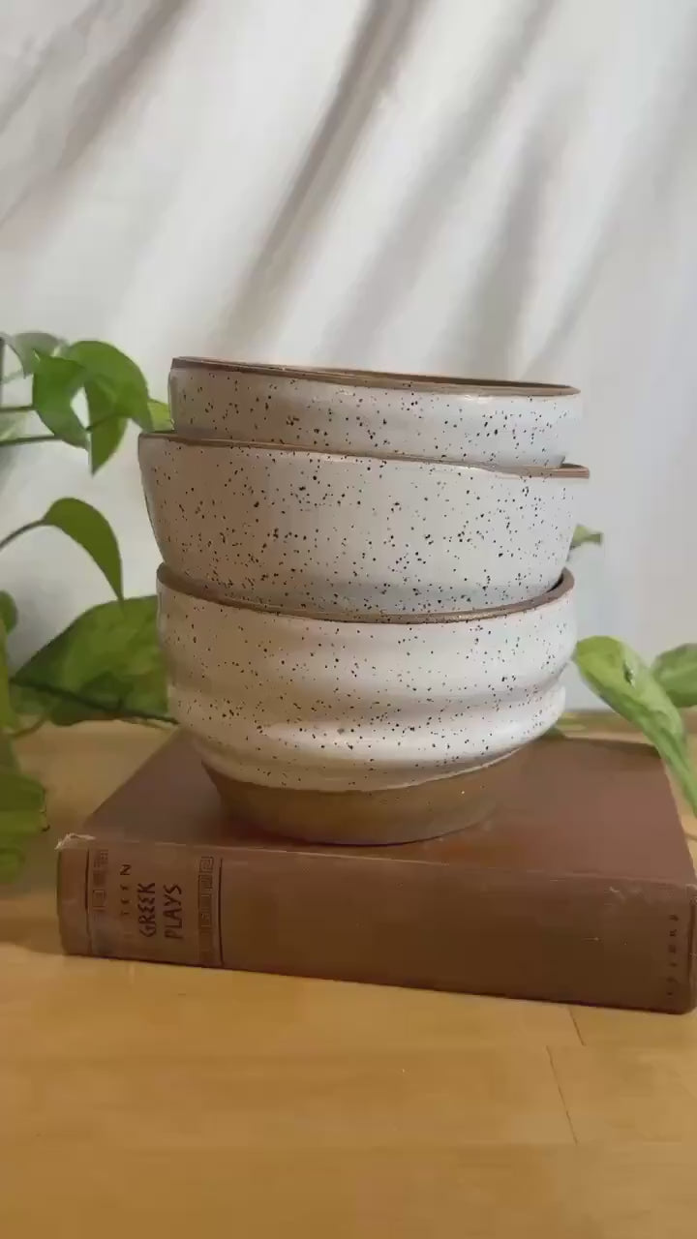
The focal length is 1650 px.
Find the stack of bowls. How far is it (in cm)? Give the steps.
Pixel: (364, 589)
Edges: (338, 370), (386, 841)
Size in the image = sqrt((386 - 338)^2 + (841 - 370)^2) = 473 px
Actual size: about 15.7 cm
Depth = focal length * actual size / size in the image = 1650 * 15.7 / 473 = 54.8 cm
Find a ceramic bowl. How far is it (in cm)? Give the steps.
Pixel: (356, 528)
Edges: (148, 505), (568, 547)
Size in the image = sqrt((568 - 148)^2 + (547 - 505)^2) = 422 px
Actual size: about 13.8 cm
Depth = focal length * actual size / size in the image = 1650 * 13.8 / 422 = 54.0 cm
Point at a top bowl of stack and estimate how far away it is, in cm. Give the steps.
Pixel: (375, 412)
Edges: (170, 394), (572, 428)
Size in the image = sqrt((572 - 170)^2 + (428 - 394)^2) = 403 px
Actual size: about 13.1 cm
Depth = focal length * actual size / size in the image = 1650 * 13.1 / 403 = 53.6 cm
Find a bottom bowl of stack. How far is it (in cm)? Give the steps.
Pixel: (362, 709)
Edges: (172, 709), (560, 709)
Size in the image = 560 - 172 = 388 px
Actual size: about 13.1 cm
Depth = focal length * actual size / size in the image = 1650 * 13.1 / 388 = 55.7 cm
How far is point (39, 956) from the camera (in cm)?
58.0
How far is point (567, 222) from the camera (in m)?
0.765
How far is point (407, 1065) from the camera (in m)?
0.518
